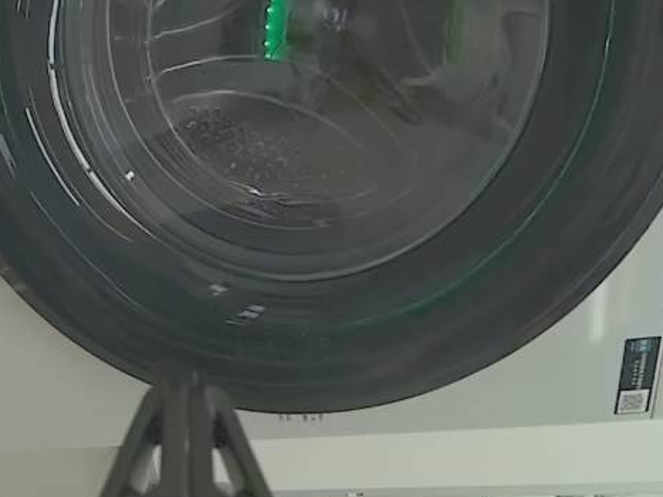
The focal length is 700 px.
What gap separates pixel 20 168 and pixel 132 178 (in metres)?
0.079

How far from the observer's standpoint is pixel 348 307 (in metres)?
0.484

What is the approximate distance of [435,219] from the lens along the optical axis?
47.8 centimetres

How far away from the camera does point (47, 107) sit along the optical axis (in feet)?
1.403

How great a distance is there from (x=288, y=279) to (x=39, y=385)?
0.216m

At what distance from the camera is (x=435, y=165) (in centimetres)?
48.0

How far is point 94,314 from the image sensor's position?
44.6cm

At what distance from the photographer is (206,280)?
47.4cm

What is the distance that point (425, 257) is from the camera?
1.575ft

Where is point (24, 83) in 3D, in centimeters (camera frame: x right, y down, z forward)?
(-18.7, -10.3, 41.5)

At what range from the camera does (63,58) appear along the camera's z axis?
0.428 metres

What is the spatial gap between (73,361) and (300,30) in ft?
0.940

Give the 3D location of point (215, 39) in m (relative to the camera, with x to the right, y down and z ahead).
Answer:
(-0.079, -0.140, 0.478)

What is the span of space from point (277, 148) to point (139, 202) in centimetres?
10.2

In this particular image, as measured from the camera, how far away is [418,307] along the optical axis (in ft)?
1.589

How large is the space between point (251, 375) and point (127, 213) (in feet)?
0.466

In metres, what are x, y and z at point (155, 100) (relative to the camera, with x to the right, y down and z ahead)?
(-0.120, -0.102, 0.478)

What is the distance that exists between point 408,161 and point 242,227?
11.9 cm
